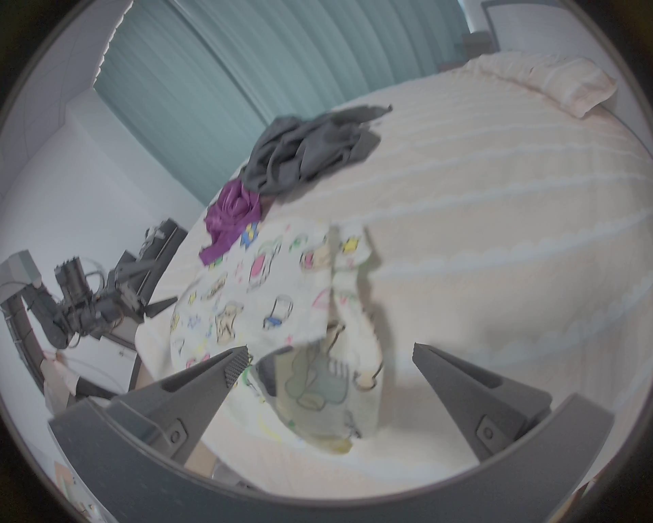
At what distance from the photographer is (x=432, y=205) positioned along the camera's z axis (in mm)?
167

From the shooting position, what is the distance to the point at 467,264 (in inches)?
4.72

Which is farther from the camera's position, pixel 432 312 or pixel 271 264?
pixel 271 264

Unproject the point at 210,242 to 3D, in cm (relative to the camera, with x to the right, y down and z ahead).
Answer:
(-34.4, -5.9, 46.6)

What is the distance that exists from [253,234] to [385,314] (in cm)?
18.4

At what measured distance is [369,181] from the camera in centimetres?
24.2

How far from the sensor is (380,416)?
9.4 cm

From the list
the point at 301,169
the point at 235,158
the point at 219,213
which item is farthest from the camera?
the point at 235,158

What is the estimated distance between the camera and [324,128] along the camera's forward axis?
0.945 feet

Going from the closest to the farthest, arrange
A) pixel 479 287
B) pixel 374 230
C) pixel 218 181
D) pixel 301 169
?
pixel 479 287, pixel 374 230, pixel 301 169, pixel 218 181

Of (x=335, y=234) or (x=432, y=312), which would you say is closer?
(x=432, y=312)

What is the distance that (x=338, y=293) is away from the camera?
138 mm

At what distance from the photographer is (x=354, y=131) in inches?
11.41

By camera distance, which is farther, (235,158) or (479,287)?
(235,158)

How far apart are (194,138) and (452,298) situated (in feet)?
7.616

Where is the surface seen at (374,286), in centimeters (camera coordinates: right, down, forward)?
(4.3, 2.2, 15.3)

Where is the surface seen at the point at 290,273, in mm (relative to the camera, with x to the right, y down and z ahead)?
(-33, 11, 164)

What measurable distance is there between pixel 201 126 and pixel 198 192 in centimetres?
97.2

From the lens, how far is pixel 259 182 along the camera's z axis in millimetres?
303

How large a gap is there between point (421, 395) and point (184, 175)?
2.748 metres

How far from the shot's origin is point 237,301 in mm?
181

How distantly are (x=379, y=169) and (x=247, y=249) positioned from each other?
0.229 m

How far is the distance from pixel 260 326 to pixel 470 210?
22.9cm
